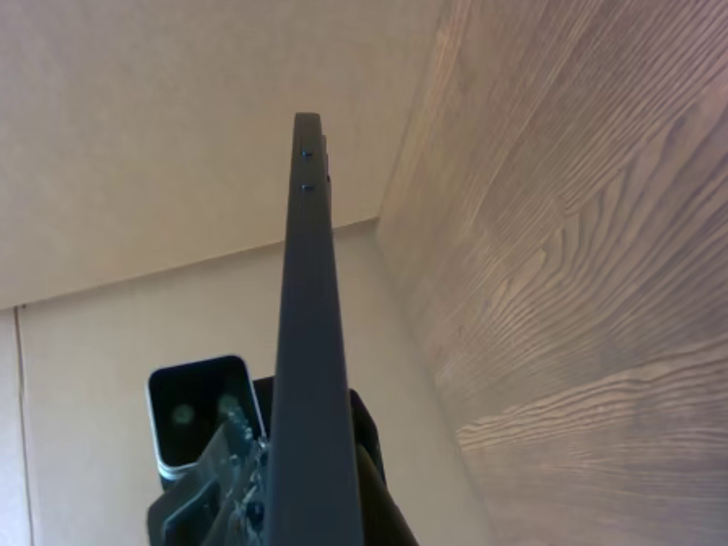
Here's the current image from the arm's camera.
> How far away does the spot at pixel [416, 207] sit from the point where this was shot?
75.4 centimeters
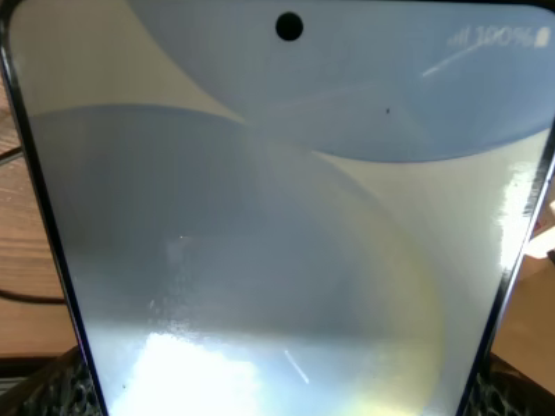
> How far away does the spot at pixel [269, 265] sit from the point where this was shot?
7.1 centimeters
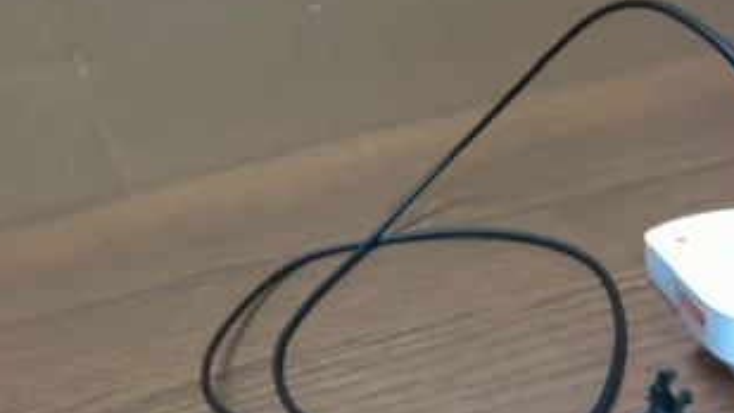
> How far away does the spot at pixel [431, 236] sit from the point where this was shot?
47.9 centimeters
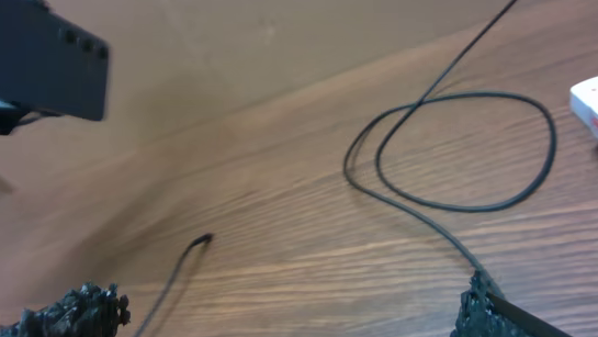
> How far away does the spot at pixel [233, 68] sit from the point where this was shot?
64.2 centimeters
